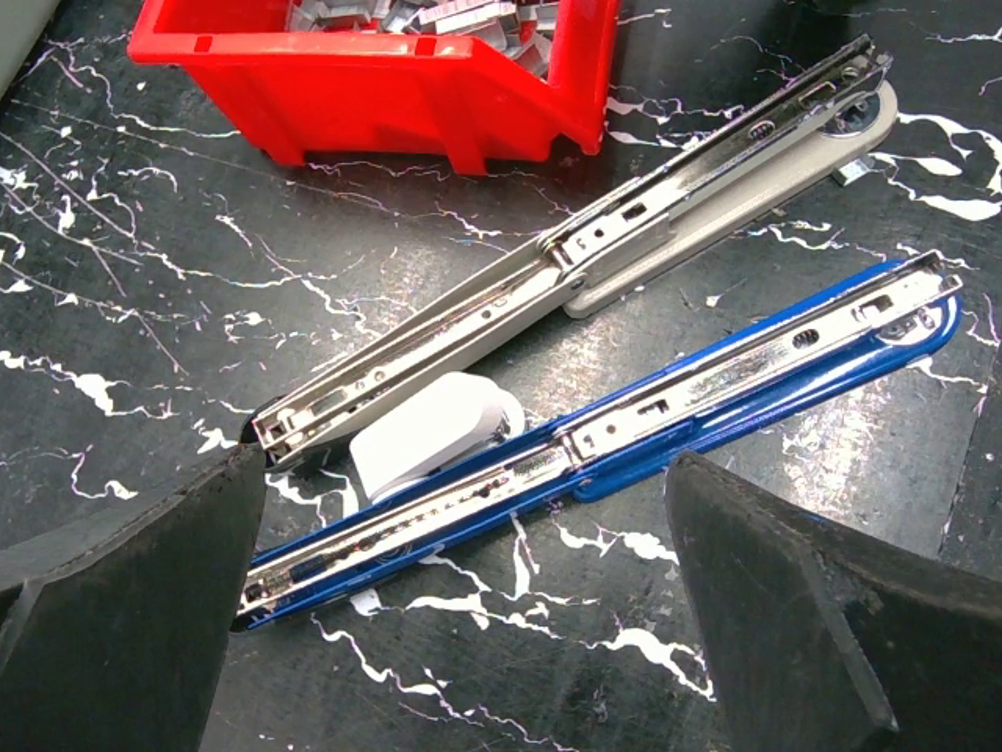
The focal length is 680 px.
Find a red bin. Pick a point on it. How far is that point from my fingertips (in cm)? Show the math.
Where the fingertips would meet: pixel (462, 463), depth ≈ 14.9 cm
Red bin: pixel (317, 93), depth ≈ 26.9 cm
Forward = object depth - fingertip depth = 26.9 - 14.9 = 12.0 cm
Right of the fingertips ≈ -6.0 cm
Down from the fingertips ≈ -13.3 cm
Distance = sqrt(forward^2 + right^2 + down^2) = sqrt(12.0^2 + (-6.0)^2 + (-13.3)^2) = 18.9 cm
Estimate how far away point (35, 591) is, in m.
0.073
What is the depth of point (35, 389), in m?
0.324
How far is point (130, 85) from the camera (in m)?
0.363
